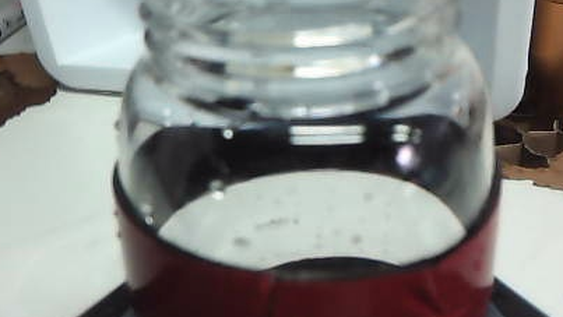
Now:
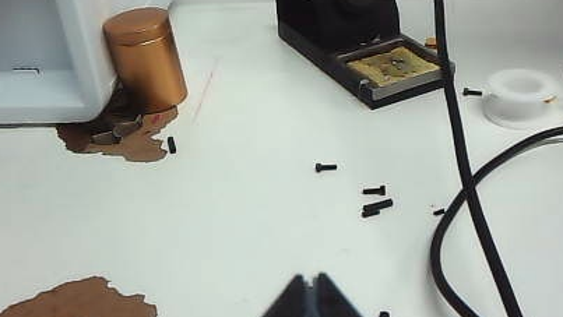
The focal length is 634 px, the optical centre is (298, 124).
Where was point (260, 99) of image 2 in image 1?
out of view
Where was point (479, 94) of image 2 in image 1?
out of view
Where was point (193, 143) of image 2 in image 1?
out of view
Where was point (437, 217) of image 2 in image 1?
out of view
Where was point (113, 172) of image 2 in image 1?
out of view
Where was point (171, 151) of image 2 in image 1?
out of view
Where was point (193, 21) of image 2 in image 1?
out of view
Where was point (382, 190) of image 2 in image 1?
out of view
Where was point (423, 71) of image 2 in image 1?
out of view
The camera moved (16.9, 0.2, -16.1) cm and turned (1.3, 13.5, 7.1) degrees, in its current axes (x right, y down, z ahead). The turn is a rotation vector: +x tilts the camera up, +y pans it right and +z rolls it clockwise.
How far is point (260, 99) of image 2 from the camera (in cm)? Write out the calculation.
In image 1: out of view, so can't triangulate
Estimated depth ≈ 49.5 cm
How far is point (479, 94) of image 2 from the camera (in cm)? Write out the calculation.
In image 1: out of view, so can't triangulate
Estimated depth ≈ 49.1 cm
